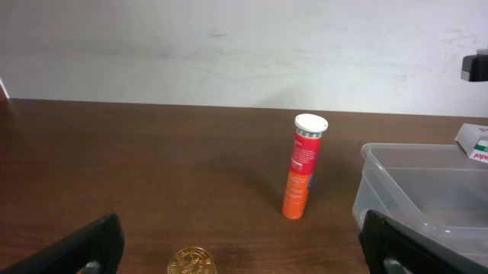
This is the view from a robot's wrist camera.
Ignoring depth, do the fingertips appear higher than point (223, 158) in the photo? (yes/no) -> No.
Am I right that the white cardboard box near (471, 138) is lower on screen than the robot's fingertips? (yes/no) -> No.
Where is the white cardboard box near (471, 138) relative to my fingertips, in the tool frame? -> 242 millimeters to the right, then 43 millimeters down, then 164 millimeters forward.
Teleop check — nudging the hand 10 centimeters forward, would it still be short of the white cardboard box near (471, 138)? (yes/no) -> Yes.
